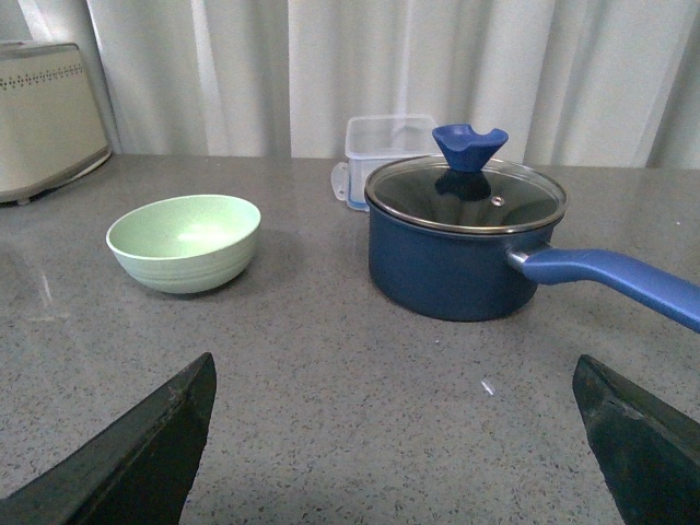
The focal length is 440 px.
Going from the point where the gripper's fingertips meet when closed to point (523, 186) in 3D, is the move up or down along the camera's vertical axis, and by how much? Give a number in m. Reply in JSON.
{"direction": "up", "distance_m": 0.093}

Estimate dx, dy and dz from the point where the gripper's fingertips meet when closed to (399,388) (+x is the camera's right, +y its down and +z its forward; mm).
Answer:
(26, 61, 198)

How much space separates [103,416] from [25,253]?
0.29 metres

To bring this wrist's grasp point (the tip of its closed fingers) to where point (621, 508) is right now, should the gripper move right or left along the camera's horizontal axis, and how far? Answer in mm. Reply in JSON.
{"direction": "right", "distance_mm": 46}

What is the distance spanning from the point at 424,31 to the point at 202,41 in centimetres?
33.2

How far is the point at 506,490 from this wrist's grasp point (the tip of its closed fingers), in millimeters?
184

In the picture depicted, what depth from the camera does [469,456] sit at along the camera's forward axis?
253 millimetres

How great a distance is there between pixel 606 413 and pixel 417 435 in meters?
0.19

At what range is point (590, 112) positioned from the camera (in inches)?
26.82

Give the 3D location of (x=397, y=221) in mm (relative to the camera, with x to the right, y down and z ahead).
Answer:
(36, -35, 331)

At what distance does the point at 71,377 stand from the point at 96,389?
2.6 cm

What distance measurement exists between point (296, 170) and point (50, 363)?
45.6 cm

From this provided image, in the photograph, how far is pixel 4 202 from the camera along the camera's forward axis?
581 mm

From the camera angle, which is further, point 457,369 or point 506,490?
point 457,369

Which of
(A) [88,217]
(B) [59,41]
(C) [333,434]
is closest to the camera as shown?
(C) [333,434]

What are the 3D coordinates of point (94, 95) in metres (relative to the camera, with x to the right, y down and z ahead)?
(-0.422, -0.284, 0.712)

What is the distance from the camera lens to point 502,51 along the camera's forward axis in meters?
0.63

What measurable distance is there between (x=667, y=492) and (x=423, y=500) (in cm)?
17.9

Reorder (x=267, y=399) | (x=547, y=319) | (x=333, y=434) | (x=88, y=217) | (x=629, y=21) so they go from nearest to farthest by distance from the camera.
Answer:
1. (x=333, y=434)
2. (x=267, y=399)
3. (x=547, y=319)
4. (x=88, y=217)
5. (x=629, y=21)

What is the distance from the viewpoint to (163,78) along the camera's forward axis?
2.342ft

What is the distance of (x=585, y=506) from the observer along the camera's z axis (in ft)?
0.74

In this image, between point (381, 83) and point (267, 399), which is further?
point (381, 83)

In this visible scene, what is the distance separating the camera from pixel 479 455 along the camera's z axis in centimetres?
25.4

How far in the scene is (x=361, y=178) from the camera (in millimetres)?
541

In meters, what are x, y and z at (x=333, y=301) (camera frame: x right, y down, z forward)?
(-0.016, 0.030, 0.387)

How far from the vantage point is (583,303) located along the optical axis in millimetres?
382
